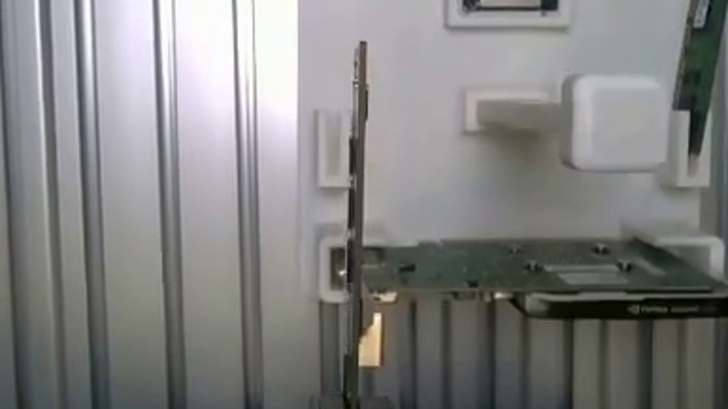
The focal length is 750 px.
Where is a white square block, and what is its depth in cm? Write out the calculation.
Location: (613, 114)
Opposite edges: (564, 123), (668, 123)
Apparent size = 668 − 564 = 104 px
Real size ≈ 2.9 cm
Depth = focal length × real size / apparent size = 750 × 2.9 / 104 = 20.9 cm
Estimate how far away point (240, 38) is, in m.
0.366
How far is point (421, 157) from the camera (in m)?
0.358
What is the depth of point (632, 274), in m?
0.304
